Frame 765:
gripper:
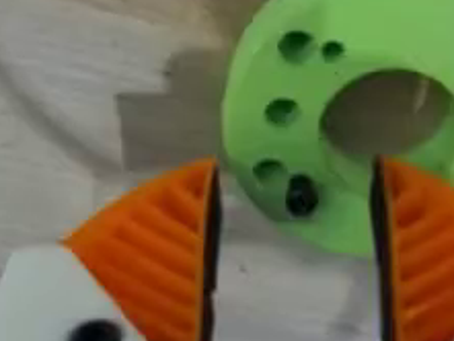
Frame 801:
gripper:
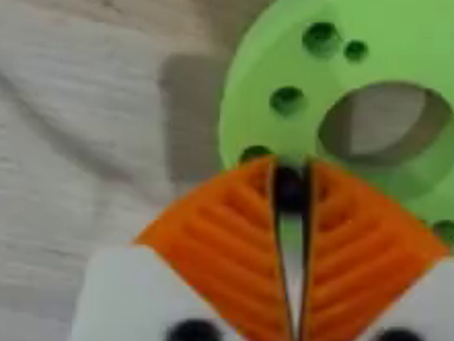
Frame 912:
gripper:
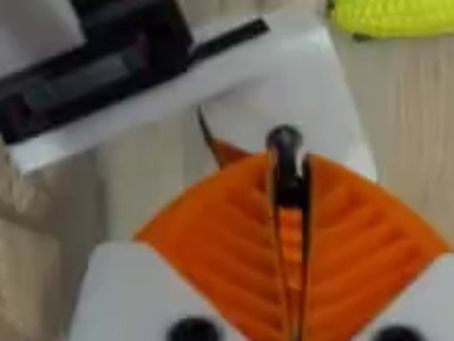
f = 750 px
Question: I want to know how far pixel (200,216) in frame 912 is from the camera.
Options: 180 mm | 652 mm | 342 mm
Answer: 180 mm

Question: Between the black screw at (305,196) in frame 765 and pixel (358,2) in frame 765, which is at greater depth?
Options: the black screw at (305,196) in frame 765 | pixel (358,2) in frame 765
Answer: the black screw at (305,196) in frame 765

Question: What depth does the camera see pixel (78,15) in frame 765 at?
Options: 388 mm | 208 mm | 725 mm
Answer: 208 mm

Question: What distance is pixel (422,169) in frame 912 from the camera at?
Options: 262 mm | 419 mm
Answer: 419 mm

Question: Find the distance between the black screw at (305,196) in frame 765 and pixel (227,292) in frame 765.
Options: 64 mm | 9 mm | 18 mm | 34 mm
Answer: 64 mm

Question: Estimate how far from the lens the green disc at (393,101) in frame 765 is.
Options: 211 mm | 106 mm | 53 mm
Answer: 211 mm

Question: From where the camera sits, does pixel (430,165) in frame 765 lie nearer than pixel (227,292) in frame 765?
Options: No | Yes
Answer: Yes

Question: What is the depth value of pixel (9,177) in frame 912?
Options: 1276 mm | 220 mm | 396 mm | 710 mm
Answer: 396 mm

